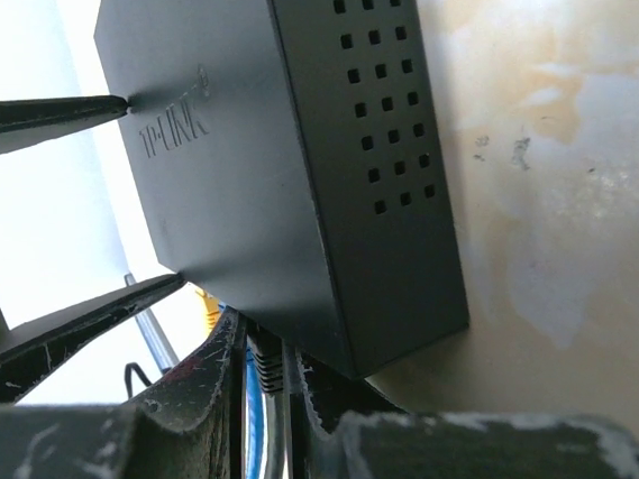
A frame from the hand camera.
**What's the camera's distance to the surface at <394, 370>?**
Approximately 11.4 centimetres.

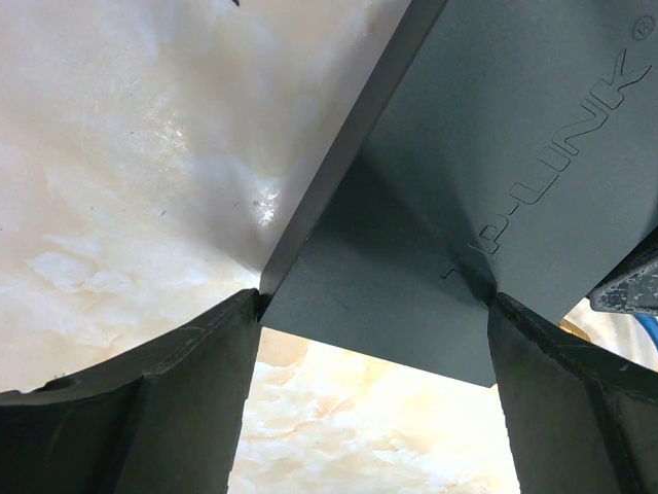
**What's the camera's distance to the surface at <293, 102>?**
Approximately 12.7 centimetres.

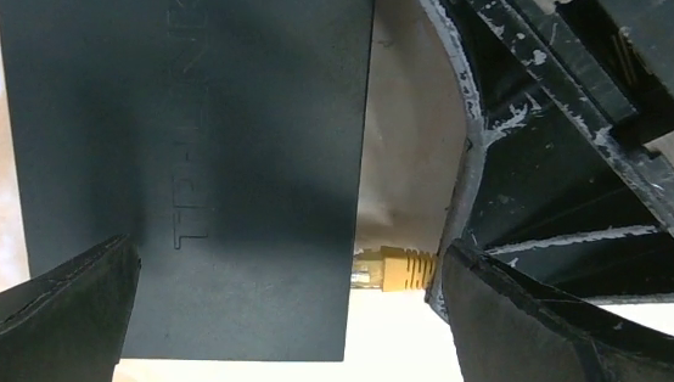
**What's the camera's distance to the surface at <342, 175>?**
Approximately 15.8 centimetres.

